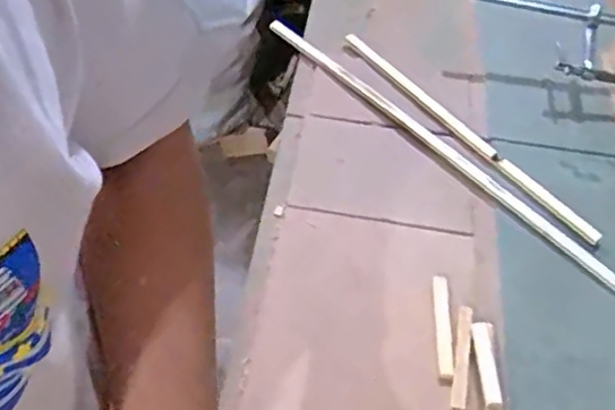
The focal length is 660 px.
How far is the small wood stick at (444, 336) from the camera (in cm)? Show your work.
Opposite edges: (439, 275), (447, 383)
True size: about 10.4 cm
Apparent size = sqrt((447 - 439)^2 + (383 - 275)^2) = 108 px
Distance = focal length * true size / apparent size = 660 * 10.4 / 108 = 63.6 cm
